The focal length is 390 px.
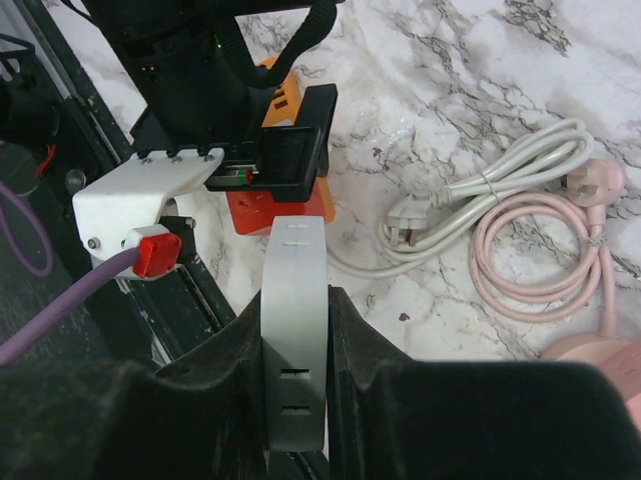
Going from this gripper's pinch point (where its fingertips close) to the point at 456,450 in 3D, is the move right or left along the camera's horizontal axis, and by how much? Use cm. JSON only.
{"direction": "right", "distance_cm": 1.6}

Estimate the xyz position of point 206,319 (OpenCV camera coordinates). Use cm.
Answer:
(-12.3, 8.1, 41.1)

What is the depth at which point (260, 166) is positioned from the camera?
8.64 inches

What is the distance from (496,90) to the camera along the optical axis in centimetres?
33.3

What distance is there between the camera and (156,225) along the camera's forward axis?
0.596 feet

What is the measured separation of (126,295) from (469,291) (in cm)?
36.0

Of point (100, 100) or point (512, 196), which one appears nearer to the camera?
point (512, 196)

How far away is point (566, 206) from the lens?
30.3 cm

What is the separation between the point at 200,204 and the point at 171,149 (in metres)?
0.200

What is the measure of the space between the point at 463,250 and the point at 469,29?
0.194 m

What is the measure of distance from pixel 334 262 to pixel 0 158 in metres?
0.459

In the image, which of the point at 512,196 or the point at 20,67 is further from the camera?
the point at 20,67

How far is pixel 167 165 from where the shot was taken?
0.209 m

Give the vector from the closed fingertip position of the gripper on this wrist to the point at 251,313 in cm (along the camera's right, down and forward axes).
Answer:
(-1.5, 0.1, -3.7)

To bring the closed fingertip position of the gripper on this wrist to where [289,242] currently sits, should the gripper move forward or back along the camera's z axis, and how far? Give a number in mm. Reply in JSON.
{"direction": "back", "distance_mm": 35}

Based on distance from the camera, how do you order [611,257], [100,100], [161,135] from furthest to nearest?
[100,100] > [611,257] > [161,135]

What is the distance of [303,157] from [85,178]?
1.157ft

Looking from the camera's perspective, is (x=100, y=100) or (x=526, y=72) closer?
(x=526, y=72)

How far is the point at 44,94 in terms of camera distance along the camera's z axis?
1.494ft

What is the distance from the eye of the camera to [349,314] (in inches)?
4.31

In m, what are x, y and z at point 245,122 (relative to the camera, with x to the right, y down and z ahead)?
(-0.044, -0.068, 0.222)

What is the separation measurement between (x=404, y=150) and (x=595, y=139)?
0.152 meters

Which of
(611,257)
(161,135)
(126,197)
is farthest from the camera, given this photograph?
(611,257)

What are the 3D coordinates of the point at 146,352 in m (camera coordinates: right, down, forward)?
(-0.194, 0.120, 0.428)

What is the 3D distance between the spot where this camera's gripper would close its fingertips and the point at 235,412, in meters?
0.074

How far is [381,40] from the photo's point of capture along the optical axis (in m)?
0.362

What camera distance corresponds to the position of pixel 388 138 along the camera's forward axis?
35.9 cm
